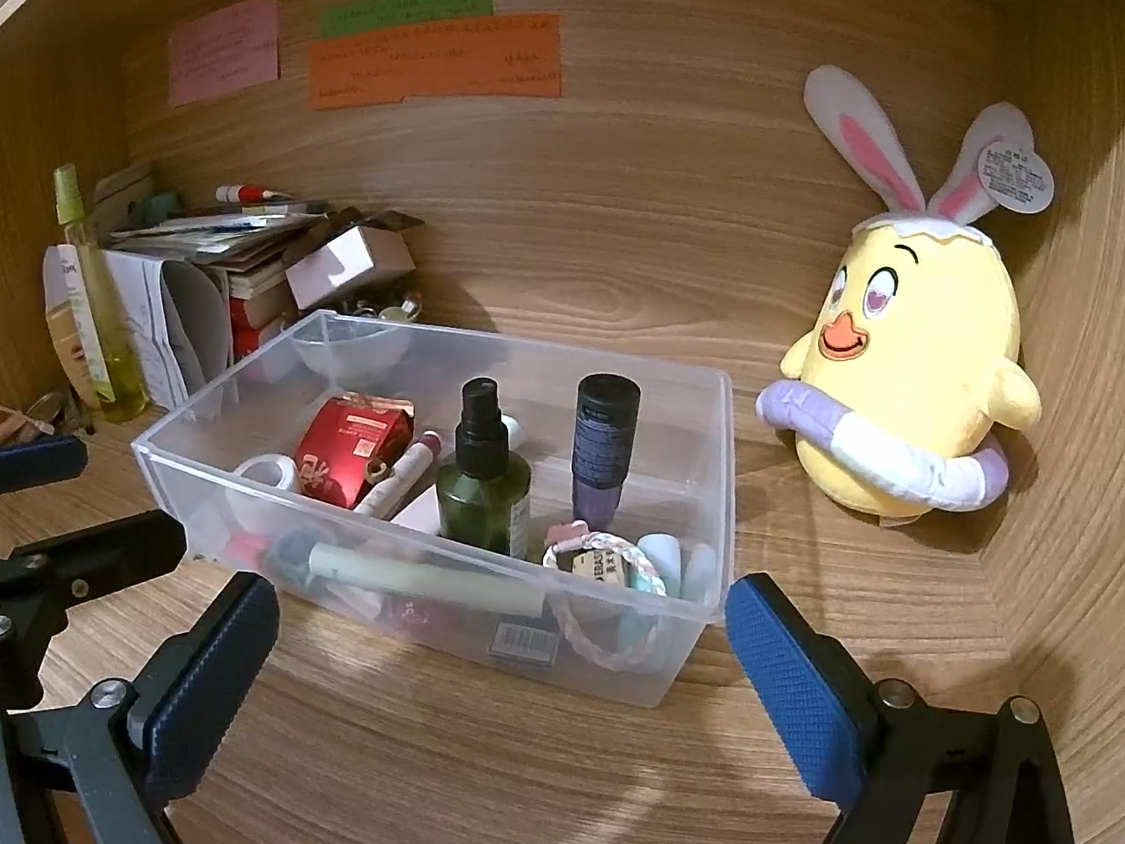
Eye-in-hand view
Input: Where would you grab the yellow chick plush, its left or right side, to pull it out toward the nearest side edge of the image?
Output: right
Input: From the camera's angle, does the yellow chick plush head right if it's pushed away from the dark purple bottle located at <606, 400>?
Output: yes
